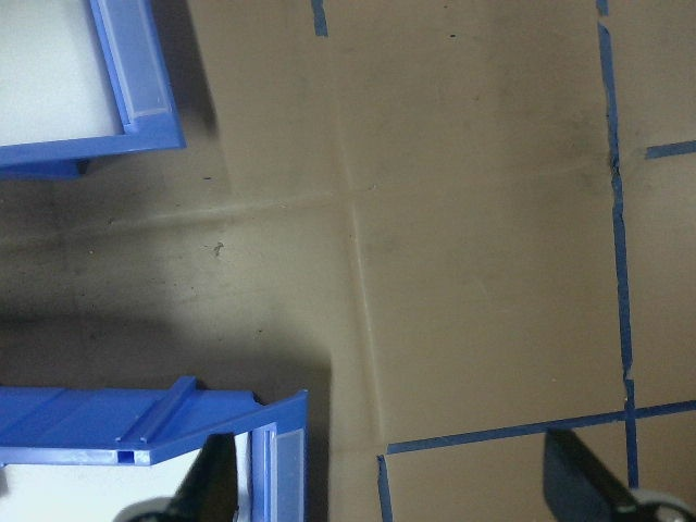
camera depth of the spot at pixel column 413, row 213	439 mm
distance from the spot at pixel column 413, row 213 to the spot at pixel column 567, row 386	215 mm
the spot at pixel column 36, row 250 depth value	437 mm
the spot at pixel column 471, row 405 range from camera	464 mm
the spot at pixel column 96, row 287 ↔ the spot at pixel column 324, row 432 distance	242 mm
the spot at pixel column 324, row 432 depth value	465 mm
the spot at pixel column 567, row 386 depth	463 mm
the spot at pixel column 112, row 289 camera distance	443 mm
